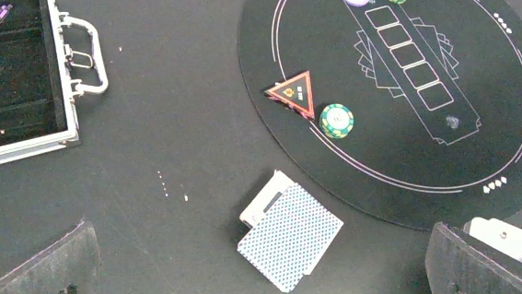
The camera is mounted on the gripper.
Q1. From the gripper's fingertips, is the silver metal hinged case at (21,87) farther than 0.26 meters away in a straight line?
(A) Yes (B) No
A1. (A)

Q2. After a forward step of 0.2 meters, would the gripper's fingertips sit beyond the red triangle marker at (295,93)?
(A) Yes (B) No
A2. (B)

Q3. The silver metal hinged case at (21,87) is fixed in place; which horizontal direction should the red triangle marker at (295,93) be shifted to reach it?
(A) right (B) left
A3. (B)

